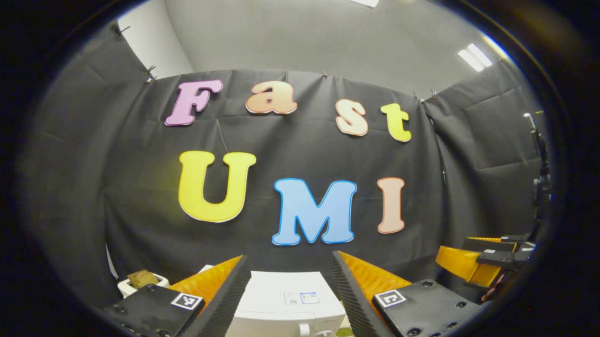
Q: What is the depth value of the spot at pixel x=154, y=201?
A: 573 millimeters.
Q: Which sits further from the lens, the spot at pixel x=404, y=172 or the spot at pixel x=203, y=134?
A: The spot at pixel x=404, y=172.
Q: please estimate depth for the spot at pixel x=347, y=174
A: 794 millimeters.
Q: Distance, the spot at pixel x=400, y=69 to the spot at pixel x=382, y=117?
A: 1803 millimeters.
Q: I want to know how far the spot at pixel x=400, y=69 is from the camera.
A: 1847 millimeters.
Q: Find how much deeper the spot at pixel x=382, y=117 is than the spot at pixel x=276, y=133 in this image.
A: 180 millimeters.
